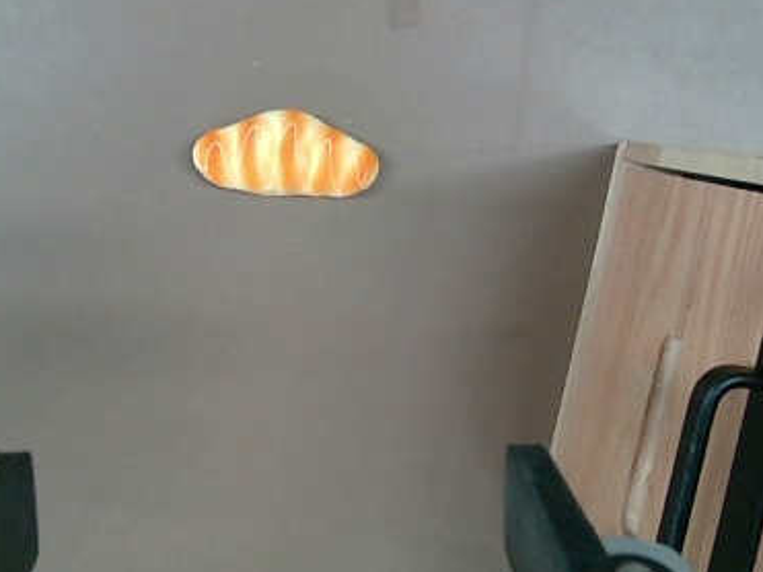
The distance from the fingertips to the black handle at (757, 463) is 11.2 inches.
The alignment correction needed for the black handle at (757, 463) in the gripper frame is 8.0 inches right and 4.2 inches down.
